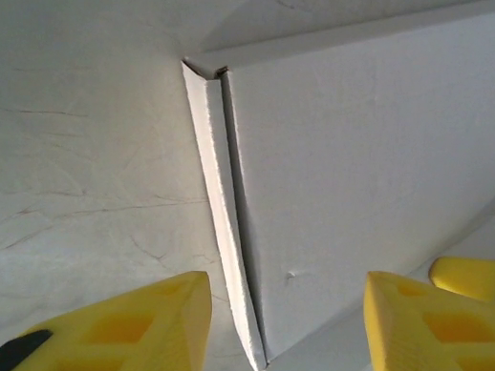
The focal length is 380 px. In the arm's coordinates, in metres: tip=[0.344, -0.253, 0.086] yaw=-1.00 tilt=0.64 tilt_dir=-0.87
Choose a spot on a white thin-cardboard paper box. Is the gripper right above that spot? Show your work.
White thin-cardboard paper box: pixel (361, 144)
Going straight down, the gripper lands at: (185, 193)
Offset right in the picture: about 0.060 m
Offset up in the picture: about 0.015 m
Picture right, in the arm's axes = (cos(yaw), sin(yaw)) = (cos(-1.00), sin(-1.00)) = (0.540, -0.841)
Picture up, in the arm's axes = (-sin(yaw), cos(yaw)) = (0.841, 0.540)
Move = offset right * picture right + offset up * picture up = 0.060 * (0.540, -0.841) + 0.015 * (0.841, 0.540) = (0.045, -0.042) m
New position = tip + move = (0.344, -0.253) + (0.045, -0.042) = (0.389, -0.295) m
Distance to move = sqrt(0.045^2 + (-0.042)^2) = 0.062 m
Lined up (within 0.02 m)? 0.062 >= 0.02, so no
